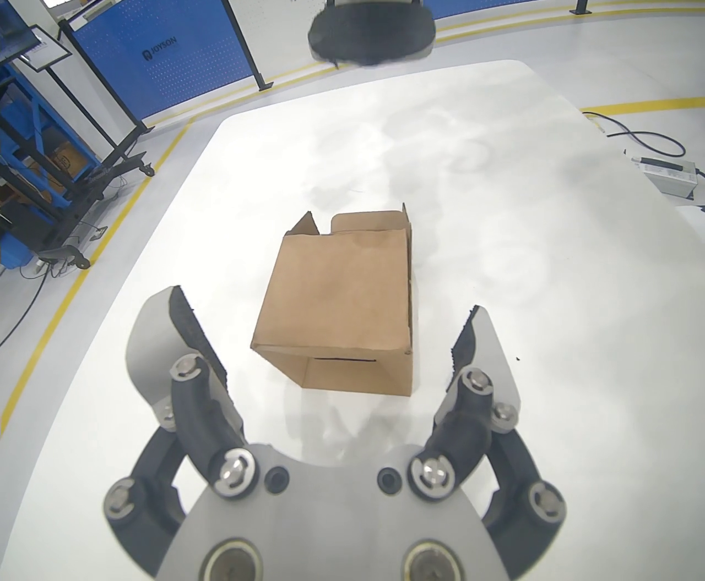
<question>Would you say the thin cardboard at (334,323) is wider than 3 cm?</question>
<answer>Yes.</answer>
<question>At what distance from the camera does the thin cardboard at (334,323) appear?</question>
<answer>Approximately 13.0 cm.</answer>
